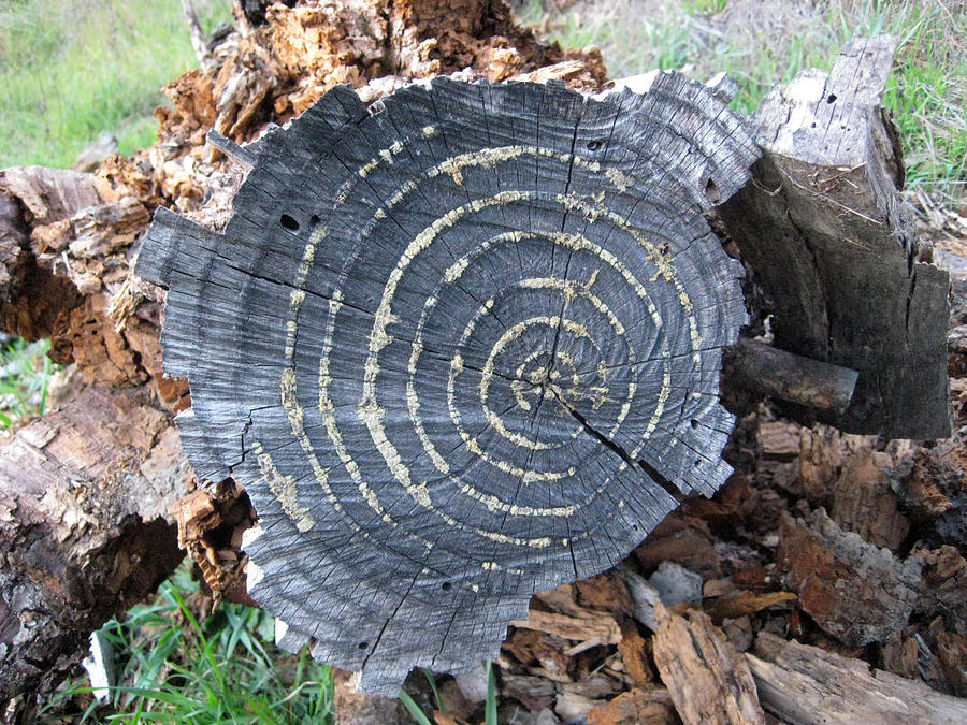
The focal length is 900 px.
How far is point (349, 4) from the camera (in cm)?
54.6
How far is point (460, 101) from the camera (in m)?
0.39
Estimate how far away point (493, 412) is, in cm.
42.6
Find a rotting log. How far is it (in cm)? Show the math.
Position in the image: (459, 352)
Endpoints: (253, 593), (691, 82)
Span in the image = √((691 - 253)² + (593 - 82)²) = 673 px
Real span ≈ 31.0 cm
Depth = focal length × real span / span in the image = 900 × 31.0 / 673 = 41.5 cm
